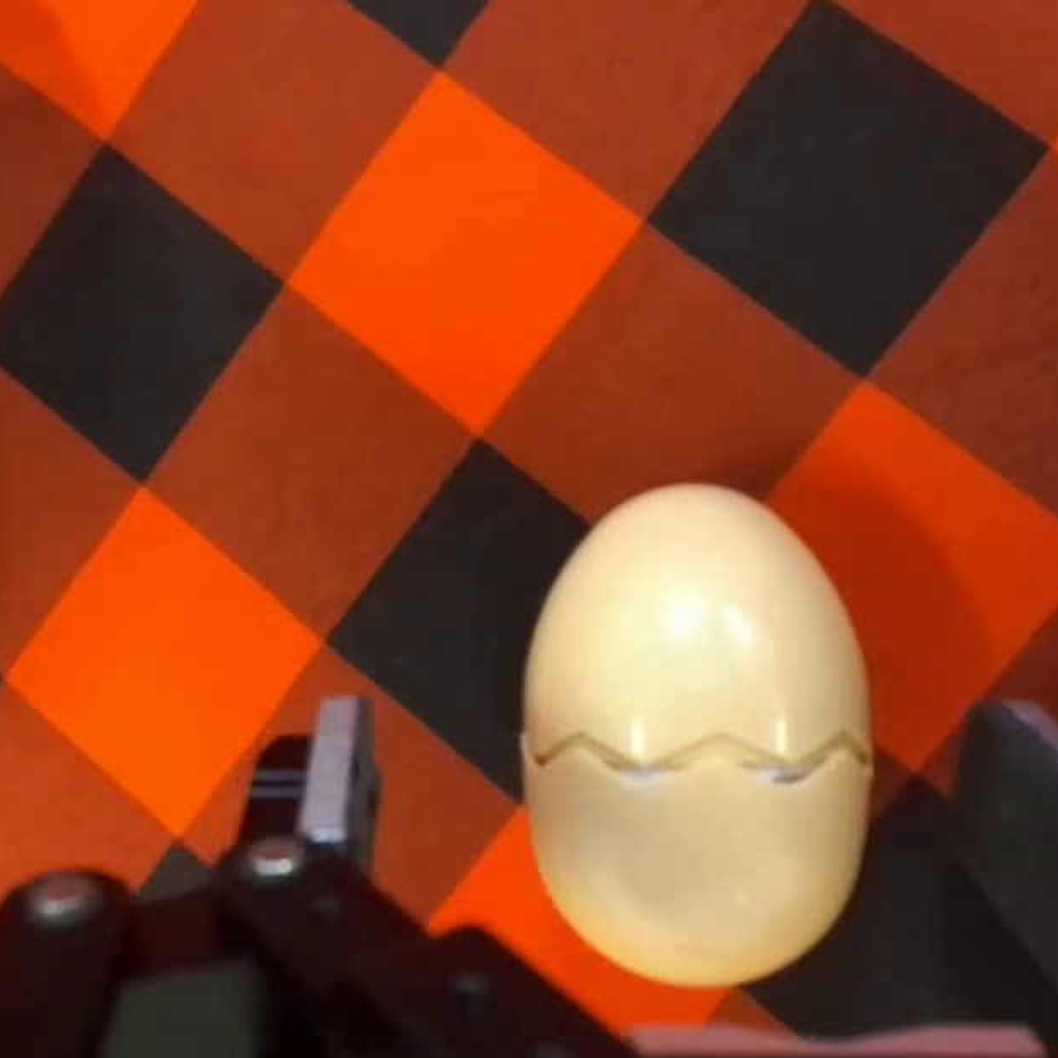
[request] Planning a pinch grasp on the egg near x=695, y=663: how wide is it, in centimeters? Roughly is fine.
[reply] About 4 cm across.
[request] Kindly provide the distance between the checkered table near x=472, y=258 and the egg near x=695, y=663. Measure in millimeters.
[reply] Straight line: 83 mm.
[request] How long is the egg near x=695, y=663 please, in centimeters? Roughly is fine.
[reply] It measures roughly 6 cm.
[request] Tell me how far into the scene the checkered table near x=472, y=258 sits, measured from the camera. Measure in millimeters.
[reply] Close to 199 mm.
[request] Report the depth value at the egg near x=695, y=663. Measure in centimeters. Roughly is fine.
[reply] Around 15 cm.
